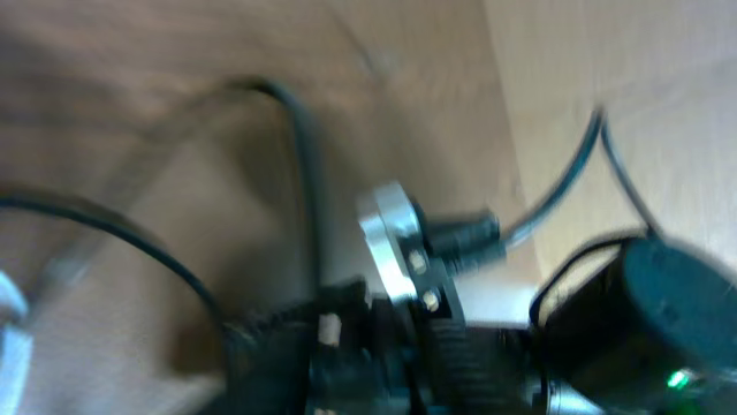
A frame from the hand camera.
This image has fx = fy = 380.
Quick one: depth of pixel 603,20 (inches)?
Roughly 26.4 inches
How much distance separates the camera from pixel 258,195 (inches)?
Roughly 9.4 inches
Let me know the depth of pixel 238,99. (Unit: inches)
Roughly 9.2 inches
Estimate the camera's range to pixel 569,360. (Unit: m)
Roughly 0.156 metres
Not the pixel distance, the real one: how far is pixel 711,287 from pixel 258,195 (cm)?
Roughly 22.6 centimetres
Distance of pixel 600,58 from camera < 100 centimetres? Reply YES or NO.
YES
